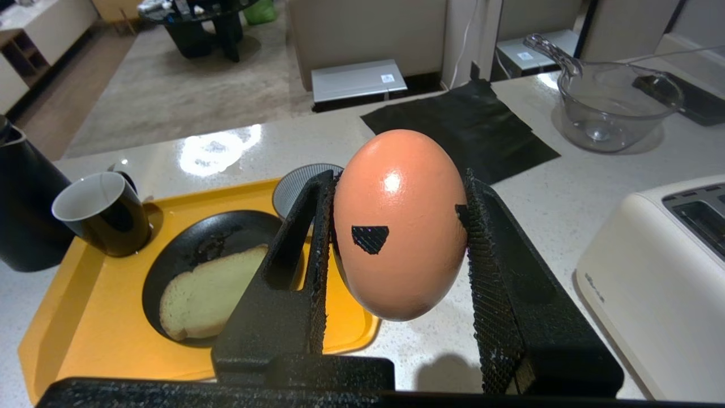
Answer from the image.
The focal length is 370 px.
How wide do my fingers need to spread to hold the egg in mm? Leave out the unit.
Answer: 37
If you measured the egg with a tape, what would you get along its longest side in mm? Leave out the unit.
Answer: 57
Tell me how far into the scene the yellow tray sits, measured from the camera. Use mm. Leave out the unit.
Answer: 439
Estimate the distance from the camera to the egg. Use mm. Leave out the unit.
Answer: 96
